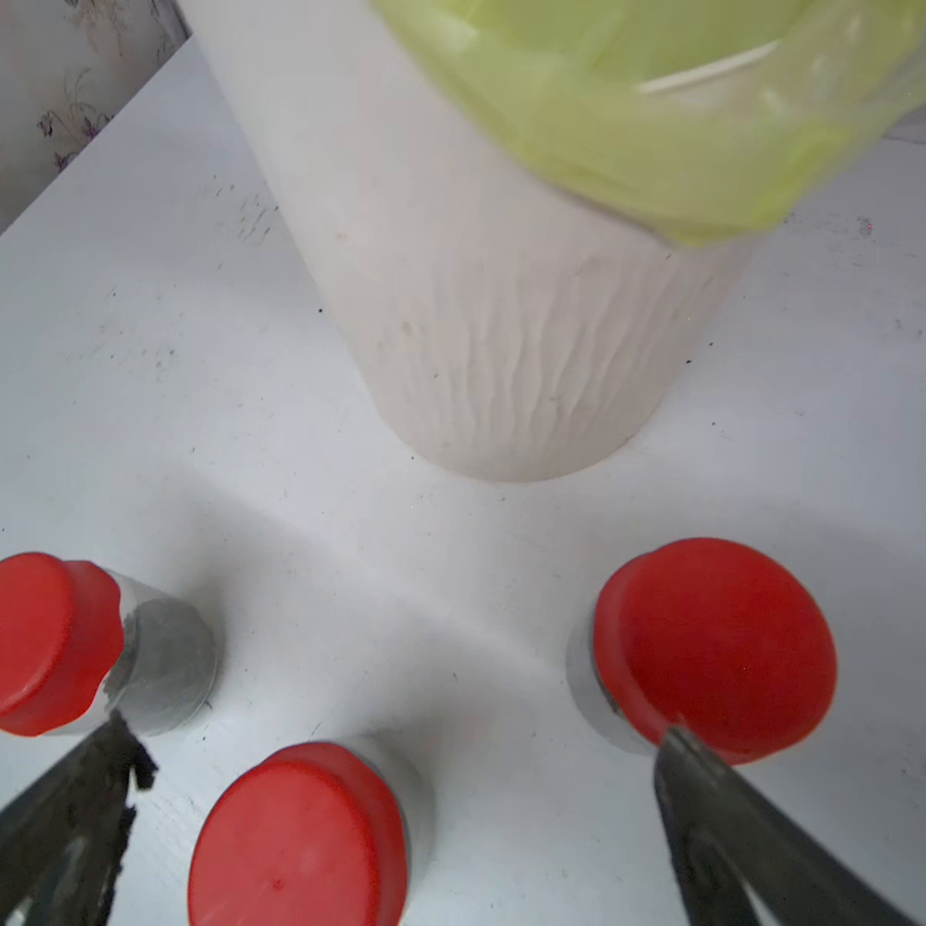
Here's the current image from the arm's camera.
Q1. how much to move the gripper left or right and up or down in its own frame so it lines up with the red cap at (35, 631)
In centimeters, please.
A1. The gripper should go 14.6 centimeters left and 6.6 centimeters down.

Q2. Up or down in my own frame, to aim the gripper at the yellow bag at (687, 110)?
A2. The gripper should go up.

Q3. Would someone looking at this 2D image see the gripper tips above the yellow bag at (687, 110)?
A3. No.

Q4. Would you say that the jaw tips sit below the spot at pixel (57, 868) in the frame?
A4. No.

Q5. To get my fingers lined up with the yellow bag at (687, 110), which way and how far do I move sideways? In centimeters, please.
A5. Approximately 5.8 centimeters right.

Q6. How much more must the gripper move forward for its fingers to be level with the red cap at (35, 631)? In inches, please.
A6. Something like 3.8 inches.

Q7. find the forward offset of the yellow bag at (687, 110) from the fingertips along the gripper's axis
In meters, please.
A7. Around 0.057 meters to go.

